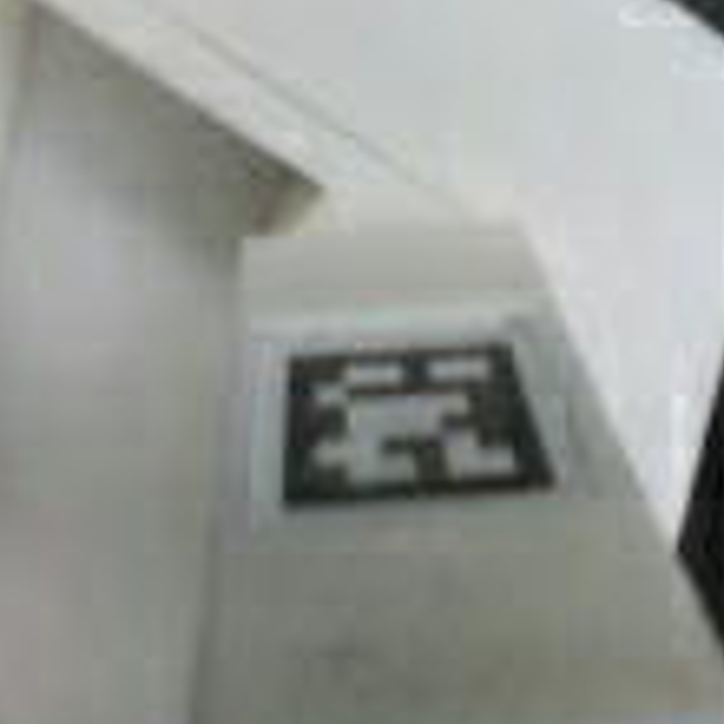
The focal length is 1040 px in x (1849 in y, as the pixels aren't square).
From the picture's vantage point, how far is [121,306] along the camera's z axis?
0.145 m

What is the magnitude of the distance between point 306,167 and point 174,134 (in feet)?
0.106

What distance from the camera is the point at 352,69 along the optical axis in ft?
0.376

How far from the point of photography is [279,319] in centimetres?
10.1

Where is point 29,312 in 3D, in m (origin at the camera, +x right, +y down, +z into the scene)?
(-0.046, -0.004, 0.144)

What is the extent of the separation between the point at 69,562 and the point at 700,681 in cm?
10.6

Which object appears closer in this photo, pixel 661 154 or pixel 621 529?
pixel 621 529

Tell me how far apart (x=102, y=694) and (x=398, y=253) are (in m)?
0.067

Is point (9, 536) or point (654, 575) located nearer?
point (654, 575)

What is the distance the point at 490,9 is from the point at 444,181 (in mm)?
12

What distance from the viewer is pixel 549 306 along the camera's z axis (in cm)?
10.2

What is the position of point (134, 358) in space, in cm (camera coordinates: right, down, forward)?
(-3.2, 0.0, 14.6)

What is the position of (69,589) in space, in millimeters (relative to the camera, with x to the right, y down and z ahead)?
(-42, 18, 150)

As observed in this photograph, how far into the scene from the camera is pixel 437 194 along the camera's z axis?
0.117 m

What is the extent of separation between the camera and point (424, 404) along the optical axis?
0.292 feet

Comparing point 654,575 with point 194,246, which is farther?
point 194,246

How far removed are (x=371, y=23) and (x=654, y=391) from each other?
0.040 metres

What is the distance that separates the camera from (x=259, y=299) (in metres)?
0.104

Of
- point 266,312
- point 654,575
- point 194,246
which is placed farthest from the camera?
point 194,246

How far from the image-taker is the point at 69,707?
15.2 cm

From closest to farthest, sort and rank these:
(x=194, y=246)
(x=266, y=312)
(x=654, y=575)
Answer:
(x=654, y=575) → (x=266, y=312) → (x=194, y=246)

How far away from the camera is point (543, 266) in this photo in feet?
0.387
